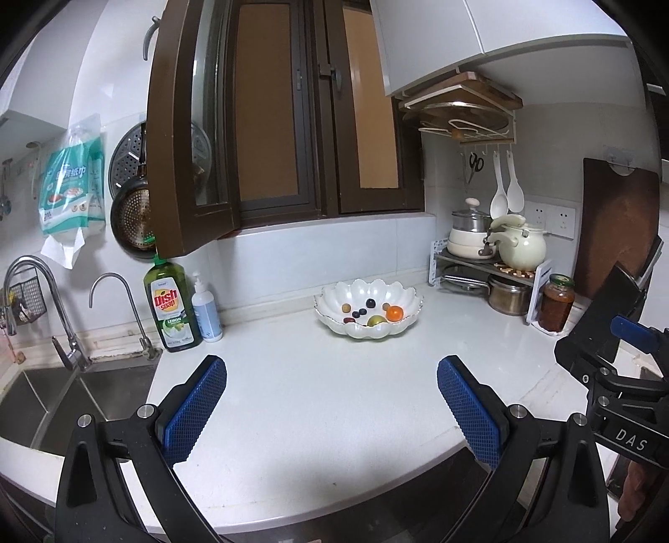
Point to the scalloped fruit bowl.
<368, 329>

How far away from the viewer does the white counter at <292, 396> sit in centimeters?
About 43.2 centimeters.

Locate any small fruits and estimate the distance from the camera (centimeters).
<394, 313>, 64.7 centimeters

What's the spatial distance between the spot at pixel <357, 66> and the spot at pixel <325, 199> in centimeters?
About 53.6 centimeters.

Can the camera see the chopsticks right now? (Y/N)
N.

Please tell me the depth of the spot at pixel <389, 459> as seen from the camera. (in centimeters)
About 29.1 centimeters.

